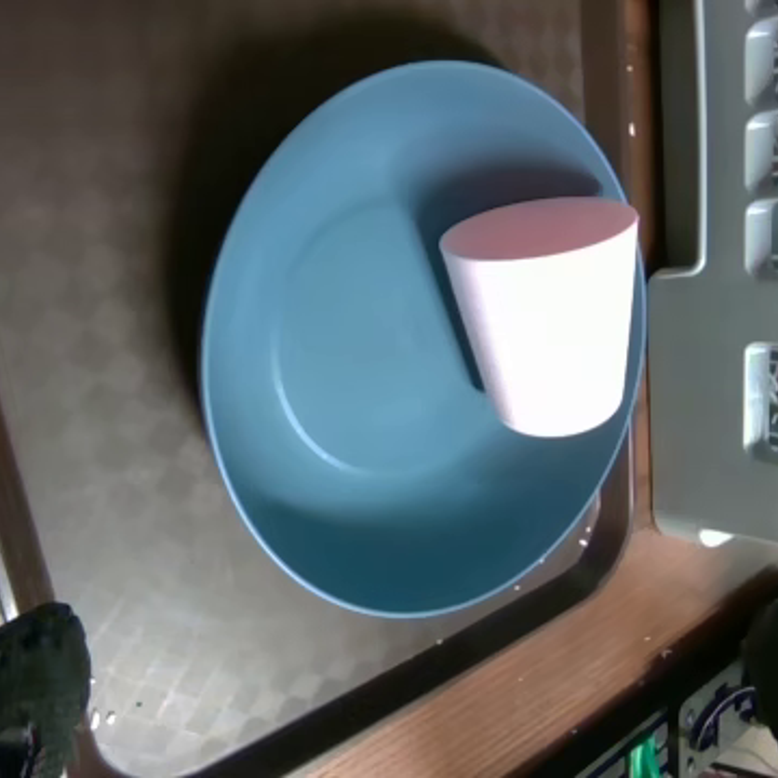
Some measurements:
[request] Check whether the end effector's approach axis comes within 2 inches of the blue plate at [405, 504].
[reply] No
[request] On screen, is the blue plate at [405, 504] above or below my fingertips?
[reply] The blue plate at [405, 504] appears above the fingertips in the 2D image.
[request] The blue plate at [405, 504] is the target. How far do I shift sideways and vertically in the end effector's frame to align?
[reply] It's 0.003 meters left and 0.109 meters down in the gripper's frame.
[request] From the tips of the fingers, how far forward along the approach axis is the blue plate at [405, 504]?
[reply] About 0.184 meters, forward only.
